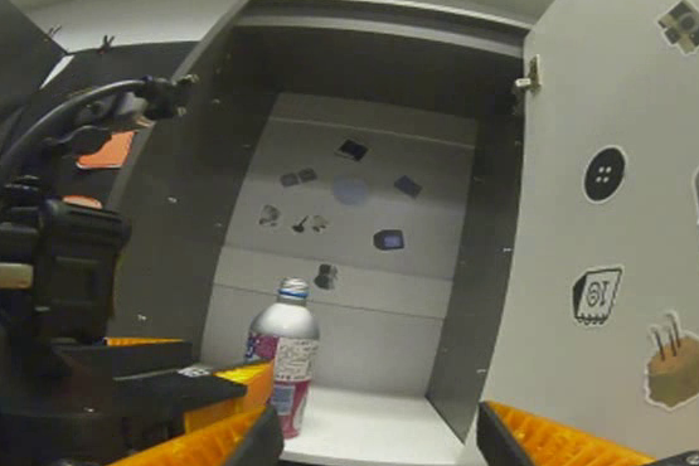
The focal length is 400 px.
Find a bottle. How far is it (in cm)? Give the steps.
Position in the image: (281, 341)
Edge pixels: (245, 348), (312, 362)
Apparent span = √((312 - 245)² + (362 - 348)²) = 68 px
Real span ≈ 6.0 cm
Depth = focal length · real span / apparent span = 400 · 6.0 / 68 = 35.3 cm
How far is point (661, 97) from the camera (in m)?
0.15
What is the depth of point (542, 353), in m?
0.25
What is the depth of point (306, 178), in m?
0.64
